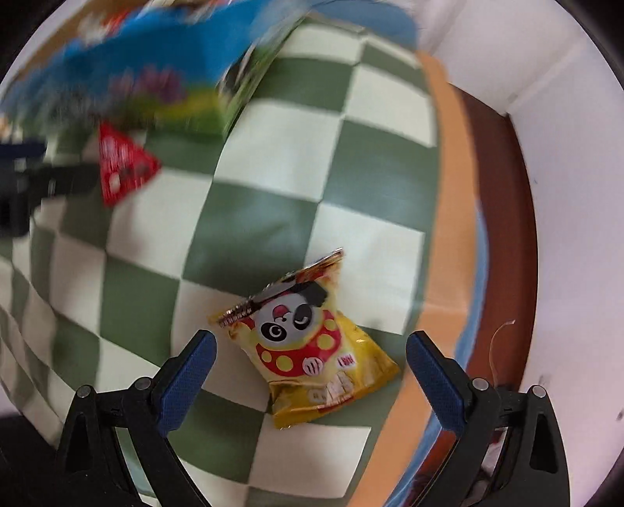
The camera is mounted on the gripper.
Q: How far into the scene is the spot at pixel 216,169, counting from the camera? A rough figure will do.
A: Approximately 148 millimetres.
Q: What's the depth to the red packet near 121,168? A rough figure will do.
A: Approximately 132 millimetres.
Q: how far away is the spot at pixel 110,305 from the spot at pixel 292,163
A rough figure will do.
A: Approximately 177 millimetres.
